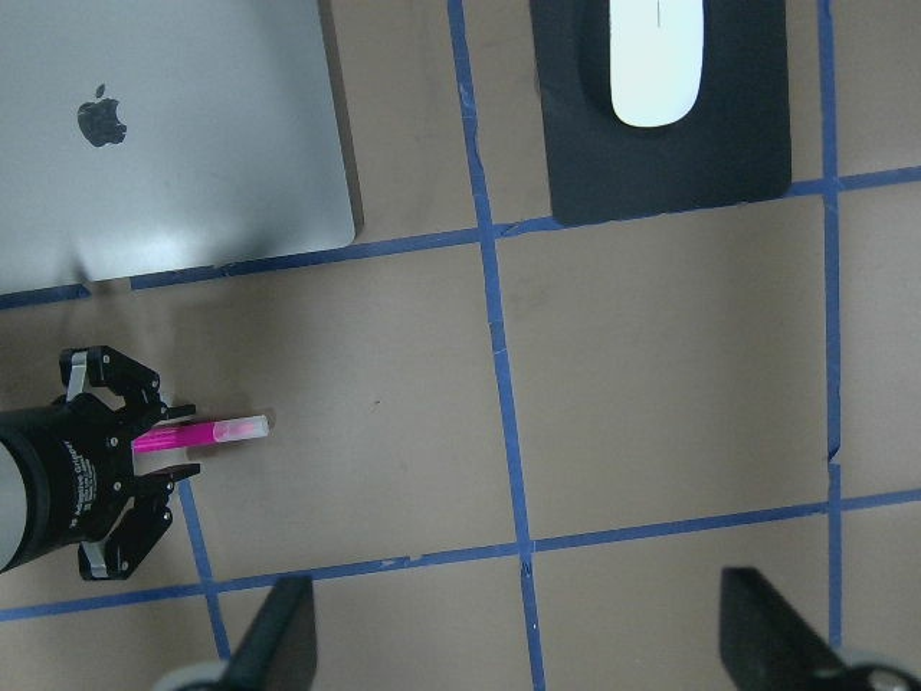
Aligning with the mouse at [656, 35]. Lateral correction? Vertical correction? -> right 10.5 cm, up 21.9 cm
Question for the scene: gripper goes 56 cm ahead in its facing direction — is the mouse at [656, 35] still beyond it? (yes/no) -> no
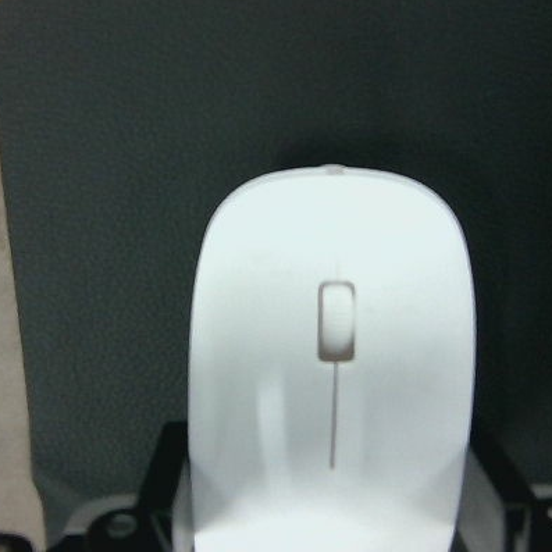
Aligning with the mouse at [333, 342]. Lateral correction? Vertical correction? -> right 0.1 cm, up 3.5 cm
